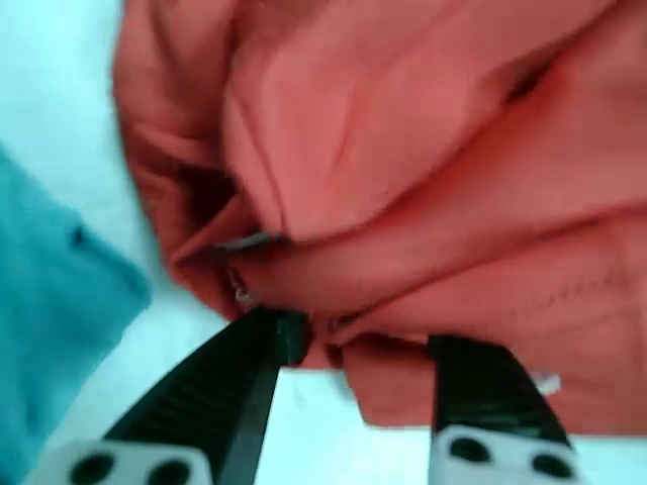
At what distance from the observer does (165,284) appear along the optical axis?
137mm

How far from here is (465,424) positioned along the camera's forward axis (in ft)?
0.266

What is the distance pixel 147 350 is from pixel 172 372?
5.0 centimetres

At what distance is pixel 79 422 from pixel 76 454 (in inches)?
3.46

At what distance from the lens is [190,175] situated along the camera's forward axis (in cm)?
12.7

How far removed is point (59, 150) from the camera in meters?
0.126

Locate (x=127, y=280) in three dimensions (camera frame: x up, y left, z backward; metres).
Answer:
(-0.013, 0.054, -0.135)

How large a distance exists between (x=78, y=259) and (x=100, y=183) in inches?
0.90

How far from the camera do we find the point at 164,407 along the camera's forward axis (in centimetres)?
8.7

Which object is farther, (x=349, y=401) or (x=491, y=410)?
(x=349, y=401)

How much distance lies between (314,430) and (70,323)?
8.0cm

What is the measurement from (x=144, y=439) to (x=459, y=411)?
5.6 centimetres

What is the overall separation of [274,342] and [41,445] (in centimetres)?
8.7

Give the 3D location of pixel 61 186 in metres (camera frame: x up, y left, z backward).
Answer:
(0.014, 0.070, -0.129)

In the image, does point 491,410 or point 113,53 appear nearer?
point 491,410

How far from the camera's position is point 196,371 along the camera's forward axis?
0.098 meters

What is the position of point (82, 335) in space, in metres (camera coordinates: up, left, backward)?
(-0.029, 0.067, -0.135)

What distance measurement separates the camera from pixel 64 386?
0.137 m

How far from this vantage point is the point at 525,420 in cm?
8.3

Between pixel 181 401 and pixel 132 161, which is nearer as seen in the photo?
pixel 181 401

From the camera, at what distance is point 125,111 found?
0.397ft
